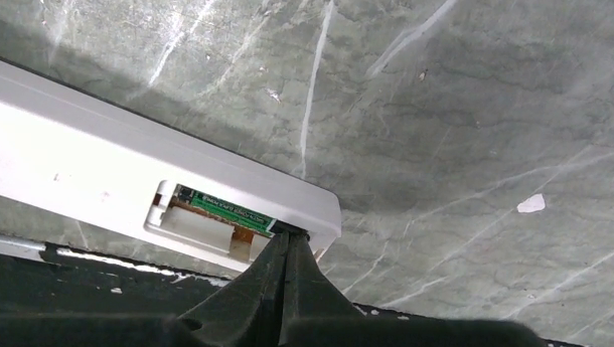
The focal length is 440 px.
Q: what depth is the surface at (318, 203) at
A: Its depth is about 5.9 inches.
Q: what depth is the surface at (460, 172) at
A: Its depth is about 6.0 inches.
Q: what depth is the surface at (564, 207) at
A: Its depth is about 6.4 inches.
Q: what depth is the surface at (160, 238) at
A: Its depth is about 5.7 inches.
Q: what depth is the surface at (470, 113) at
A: Its depth is about 5.5 inches.
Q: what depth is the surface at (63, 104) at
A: Its depth is about 4.9 inches.
